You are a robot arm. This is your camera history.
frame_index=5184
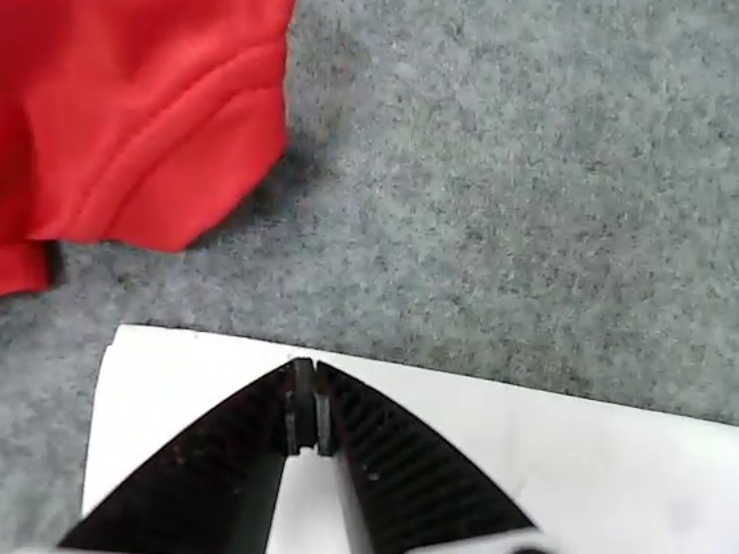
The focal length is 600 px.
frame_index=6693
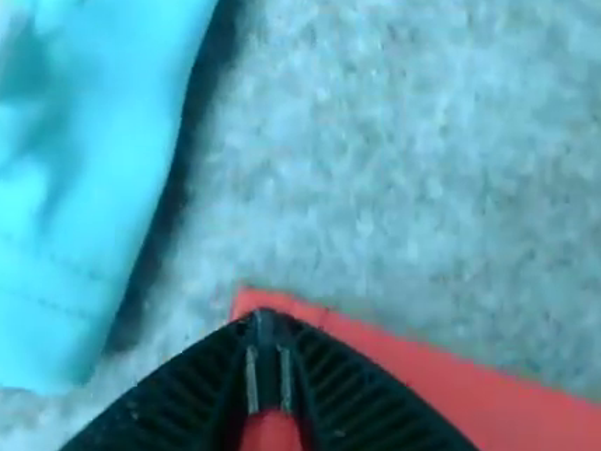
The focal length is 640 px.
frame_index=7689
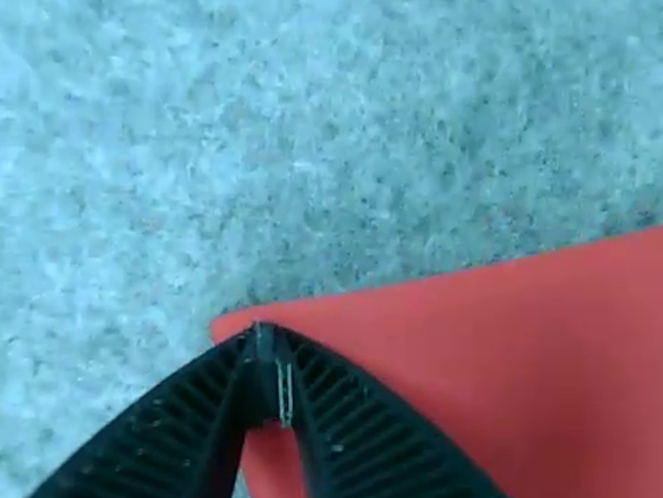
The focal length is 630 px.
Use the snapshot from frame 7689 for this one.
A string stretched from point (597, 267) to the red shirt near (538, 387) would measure 2.5 cm.
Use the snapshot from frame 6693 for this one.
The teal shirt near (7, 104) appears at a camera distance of 10.8 cm.
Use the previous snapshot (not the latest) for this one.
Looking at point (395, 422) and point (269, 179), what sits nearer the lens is point (395, 422).
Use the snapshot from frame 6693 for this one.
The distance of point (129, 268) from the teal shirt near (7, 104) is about 3.5 cm.
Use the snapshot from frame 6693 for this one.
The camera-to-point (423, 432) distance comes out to 9.2 cm.
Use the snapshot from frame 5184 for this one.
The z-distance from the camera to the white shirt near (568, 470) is 15.1 cm.
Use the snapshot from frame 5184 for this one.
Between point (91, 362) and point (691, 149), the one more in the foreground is point (91, 362).
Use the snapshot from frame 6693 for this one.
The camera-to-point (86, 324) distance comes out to 11.5 cm.
